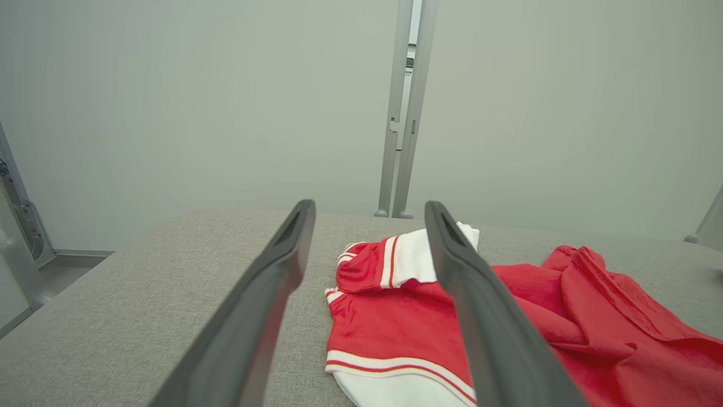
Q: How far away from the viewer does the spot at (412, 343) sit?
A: Roughly 0.245 meters from the viewpoint.
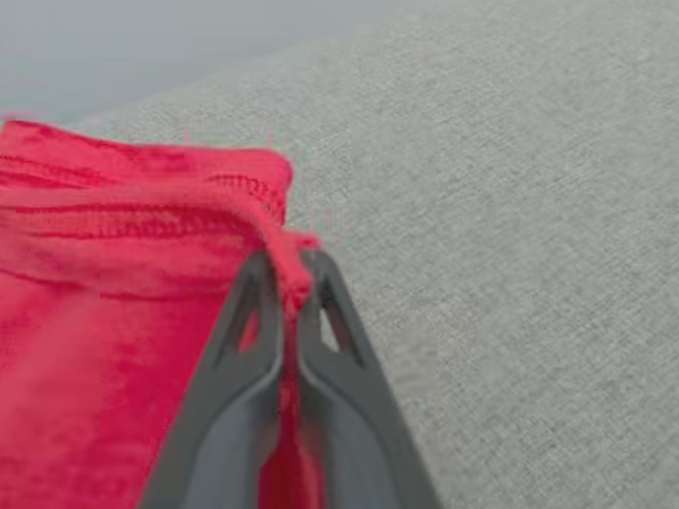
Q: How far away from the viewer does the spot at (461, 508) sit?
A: Roughly 0.181 meters from the viewpoint.
